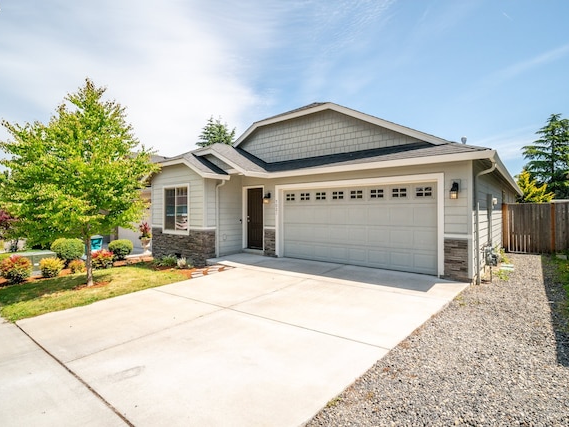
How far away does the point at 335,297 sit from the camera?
18.8ft

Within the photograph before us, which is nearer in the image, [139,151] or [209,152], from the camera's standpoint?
[139,151]

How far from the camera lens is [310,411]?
2.48 meters

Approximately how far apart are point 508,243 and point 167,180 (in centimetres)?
1349

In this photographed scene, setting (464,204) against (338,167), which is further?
(338,167)

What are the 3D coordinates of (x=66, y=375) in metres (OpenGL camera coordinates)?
(-2.30, -1.70, -3.05)

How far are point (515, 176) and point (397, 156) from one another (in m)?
26.3

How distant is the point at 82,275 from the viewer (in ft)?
27.8

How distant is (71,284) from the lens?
7.41 m

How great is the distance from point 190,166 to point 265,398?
26.8ft

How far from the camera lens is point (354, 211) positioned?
27.7 feet

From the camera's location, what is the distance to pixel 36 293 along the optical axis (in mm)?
6568

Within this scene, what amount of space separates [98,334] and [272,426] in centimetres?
317

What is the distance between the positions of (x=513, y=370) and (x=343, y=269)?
493cm

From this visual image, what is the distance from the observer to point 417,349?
3.66 m

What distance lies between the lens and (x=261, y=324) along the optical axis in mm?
4418

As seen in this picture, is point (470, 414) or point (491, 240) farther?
point (491, 240)

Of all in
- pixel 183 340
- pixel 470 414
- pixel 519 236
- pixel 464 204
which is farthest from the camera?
pixel 519 236

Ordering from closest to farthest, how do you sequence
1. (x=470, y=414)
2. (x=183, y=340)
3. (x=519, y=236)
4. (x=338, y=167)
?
1. (x=470, y=414)
2. (x=183, y=340)
3. (x=338, y=167)
4. (x=519, y=236)

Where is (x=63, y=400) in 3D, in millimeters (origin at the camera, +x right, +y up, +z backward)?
(-1998, -1688, -2618)

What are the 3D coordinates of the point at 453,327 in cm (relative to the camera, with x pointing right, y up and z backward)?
(244, -165, -438)

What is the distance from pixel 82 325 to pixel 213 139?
92.6 ft

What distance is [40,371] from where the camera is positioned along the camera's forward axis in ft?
10.3
